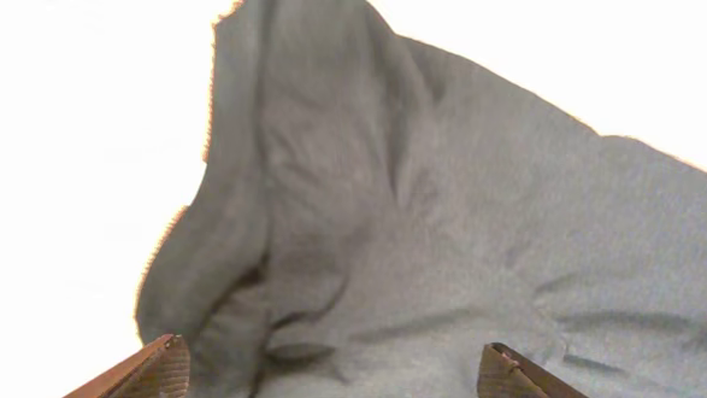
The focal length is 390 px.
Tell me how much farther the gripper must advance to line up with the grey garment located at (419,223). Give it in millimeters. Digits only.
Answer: 130
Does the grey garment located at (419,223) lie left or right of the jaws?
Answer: right
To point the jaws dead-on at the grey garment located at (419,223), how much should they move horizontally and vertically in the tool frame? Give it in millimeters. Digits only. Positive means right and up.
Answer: (48, -30)
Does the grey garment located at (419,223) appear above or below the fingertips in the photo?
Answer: above
